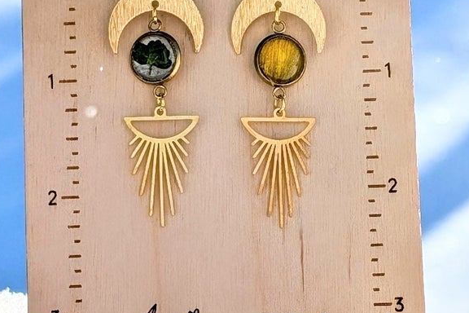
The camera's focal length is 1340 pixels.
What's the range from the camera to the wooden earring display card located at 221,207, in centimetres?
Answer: 29.5 cm
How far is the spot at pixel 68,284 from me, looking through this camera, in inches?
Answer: 11.6 in
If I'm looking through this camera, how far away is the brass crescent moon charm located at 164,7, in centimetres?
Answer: 29.3 cm
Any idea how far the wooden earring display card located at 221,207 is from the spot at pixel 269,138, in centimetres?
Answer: 1.9 cm
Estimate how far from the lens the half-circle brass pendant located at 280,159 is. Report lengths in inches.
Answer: 11.6 in
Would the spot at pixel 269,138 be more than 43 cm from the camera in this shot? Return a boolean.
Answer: false
